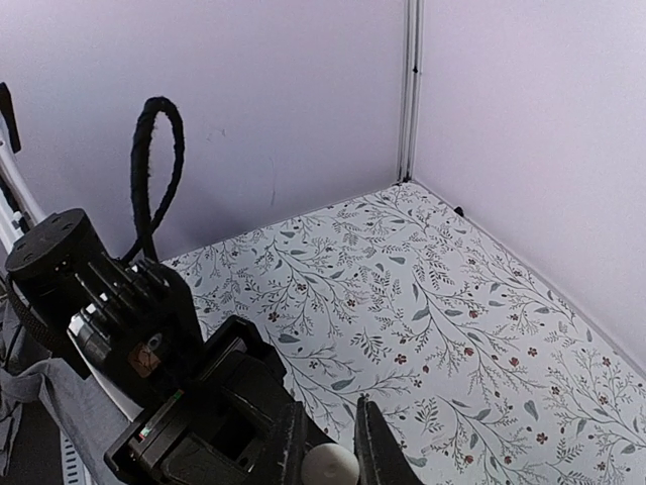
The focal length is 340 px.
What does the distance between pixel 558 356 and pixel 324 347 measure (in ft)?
1.217

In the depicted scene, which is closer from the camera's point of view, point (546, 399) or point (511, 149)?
point (546, 399)

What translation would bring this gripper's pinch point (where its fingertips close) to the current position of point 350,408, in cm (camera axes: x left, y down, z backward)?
(-3.3, 16.6, -31.6)

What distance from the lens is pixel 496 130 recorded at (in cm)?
58.0

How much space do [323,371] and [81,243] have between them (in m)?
0.378

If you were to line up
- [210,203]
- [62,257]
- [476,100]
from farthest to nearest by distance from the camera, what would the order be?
[210,203] → [476,100] → [62,257]

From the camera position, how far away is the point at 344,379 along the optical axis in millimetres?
444

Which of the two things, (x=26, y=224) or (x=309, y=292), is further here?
(x=309, y=292)

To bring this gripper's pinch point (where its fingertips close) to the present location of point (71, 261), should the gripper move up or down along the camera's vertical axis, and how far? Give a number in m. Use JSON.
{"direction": "up", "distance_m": 0.042}

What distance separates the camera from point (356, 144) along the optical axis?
79.1cm

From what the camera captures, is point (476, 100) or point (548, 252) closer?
point (548, 252)

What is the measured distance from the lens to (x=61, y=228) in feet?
0.484

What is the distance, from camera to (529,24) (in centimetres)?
42.1

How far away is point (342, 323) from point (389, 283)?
0.382 feet

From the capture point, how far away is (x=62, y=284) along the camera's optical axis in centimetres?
14.0

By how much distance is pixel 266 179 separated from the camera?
2.413 feet

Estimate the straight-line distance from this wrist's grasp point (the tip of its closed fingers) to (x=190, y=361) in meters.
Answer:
0.052

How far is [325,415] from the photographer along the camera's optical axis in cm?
40.3

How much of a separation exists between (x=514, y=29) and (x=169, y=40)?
1.951 ft

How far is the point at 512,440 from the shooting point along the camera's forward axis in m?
0.346

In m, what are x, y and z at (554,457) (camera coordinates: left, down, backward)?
(-0.298, 0.280, -0.314)

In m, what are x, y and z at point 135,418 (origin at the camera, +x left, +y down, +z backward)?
(0.083, 0.078, -0.121)

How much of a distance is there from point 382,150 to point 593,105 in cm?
52.2

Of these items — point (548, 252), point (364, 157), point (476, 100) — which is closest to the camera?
point (548, 252)

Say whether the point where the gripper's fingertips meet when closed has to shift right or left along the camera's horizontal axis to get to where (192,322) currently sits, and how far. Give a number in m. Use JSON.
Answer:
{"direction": "left", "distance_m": 0.043}

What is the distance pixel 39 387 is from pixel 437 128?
2.977ft

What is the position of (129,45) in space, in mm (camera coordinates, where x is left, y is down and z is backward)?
(330, -329, -455)
